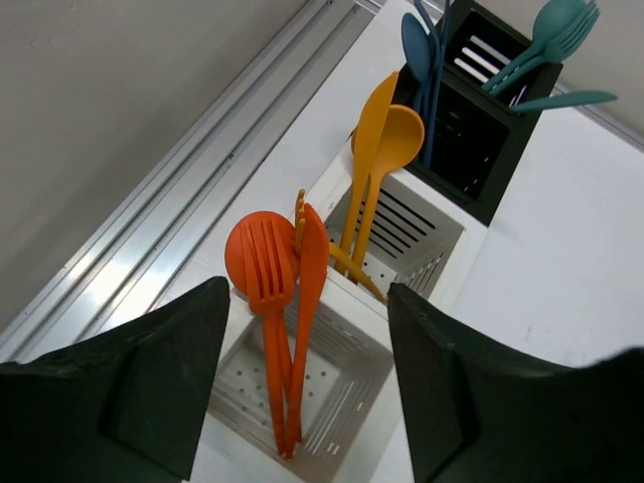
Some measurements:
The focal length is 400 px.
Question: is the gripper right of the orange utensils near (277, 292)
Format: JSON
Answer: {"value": true}

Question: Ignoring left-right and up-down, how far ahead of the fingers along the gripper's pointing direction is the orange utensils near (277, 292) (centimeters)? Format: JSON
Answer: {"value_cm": 1.6}

